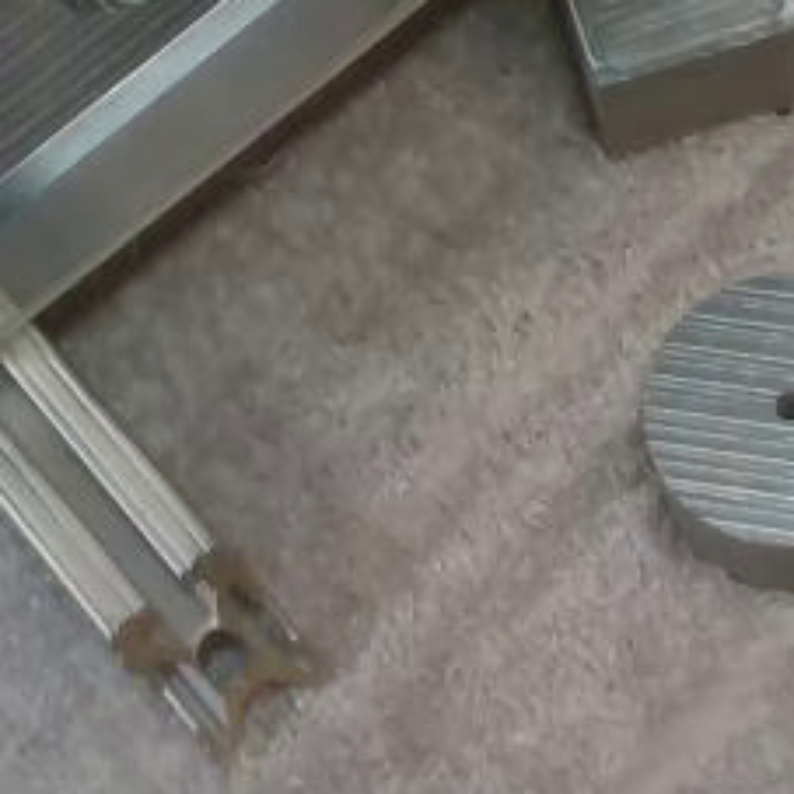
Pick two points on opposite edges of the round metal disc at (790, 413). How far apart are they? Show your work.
Actual size ≈ 5.3 cm
Edge pixels: (790, 278), (790, 589)
Size in the image = 589 - 278 = 311 px
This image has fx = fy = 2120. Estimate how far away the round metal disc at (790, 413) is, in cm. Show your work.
Distance = focal length · actual size / size in the image = 2120 · 5.3 / 311 = 36.1 cm
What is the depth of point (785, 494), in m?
0.351
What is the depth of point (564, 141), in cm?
41.3
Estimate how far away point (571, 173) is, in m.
0.410
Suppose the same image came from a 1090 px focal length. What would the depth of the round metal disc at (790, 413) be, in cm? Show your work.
Distance = focal length · actual size / size in the image = 1090 · 5.3 / 311 = 18.6 cm
